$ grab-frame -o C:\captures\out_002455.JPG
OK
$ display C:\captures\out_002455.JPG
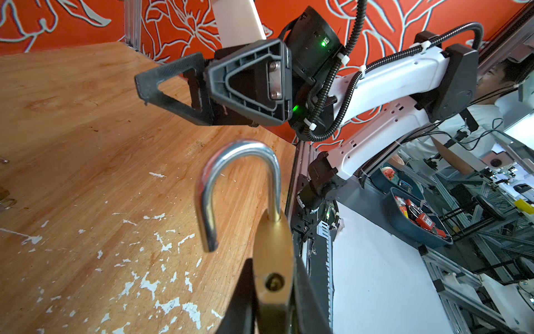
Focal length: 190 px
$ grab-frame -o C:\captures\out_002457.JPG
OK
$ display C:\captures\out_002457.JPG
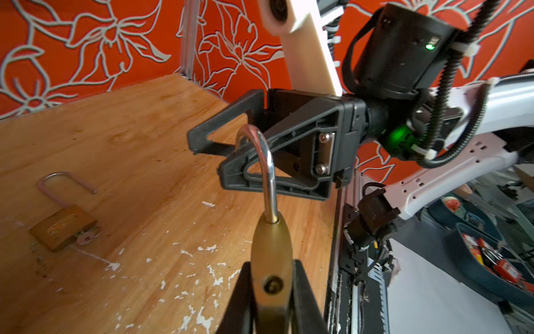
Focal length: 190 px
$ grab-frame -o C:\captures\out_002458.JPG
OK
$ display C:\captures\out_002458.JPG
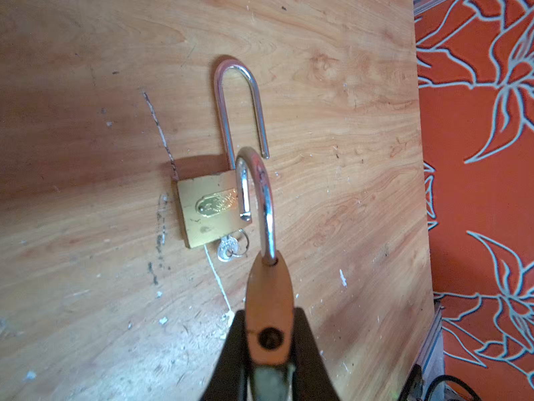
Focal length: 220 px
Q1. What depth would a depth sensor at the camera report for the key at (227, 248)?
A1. It's 18.3 centimetres away.

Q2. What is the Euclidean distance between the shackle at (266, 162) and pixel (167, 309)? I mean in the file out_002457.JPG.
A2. It comes to 32.1 centimetres.

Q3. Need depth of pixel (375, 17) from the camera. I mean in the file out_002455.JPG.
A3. I'd estimate 53.2 centimetres.

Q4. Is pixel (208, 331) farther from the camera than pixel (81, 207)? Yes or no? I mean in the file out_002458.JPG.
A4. Yes

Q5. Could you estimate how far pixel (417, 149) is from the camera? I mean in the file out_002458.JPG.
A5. Roughly 49.4 centimetres.

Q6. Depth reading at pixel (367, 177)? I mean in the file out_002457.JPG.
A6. Pixel (367, 177) sits about 74.2 centimetres away.

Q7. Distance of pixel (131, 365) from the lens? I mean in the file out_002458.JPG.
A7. Looks like 14.8 centimetres.

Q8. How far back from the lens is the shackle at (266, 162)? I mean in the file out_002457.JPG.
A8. Approximately 8.3 centimetres.

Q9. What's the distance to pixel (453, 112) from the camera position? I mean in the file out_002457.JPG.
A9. About 20.9 centimetres.

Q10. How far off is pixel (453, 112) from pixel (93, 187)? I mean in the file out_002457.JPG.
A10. Straight line: 55.9 centimetres.

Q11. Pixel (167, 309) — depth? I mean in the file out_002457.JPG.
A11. Approximately 29.1 centimetres.

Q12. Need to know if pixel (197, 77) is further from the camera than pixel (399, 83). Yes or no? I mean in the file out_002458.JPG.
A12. No

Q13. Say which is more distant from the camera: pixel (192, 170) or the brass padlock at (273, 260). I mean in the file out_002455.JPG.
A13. Probably pixel (192, 170).

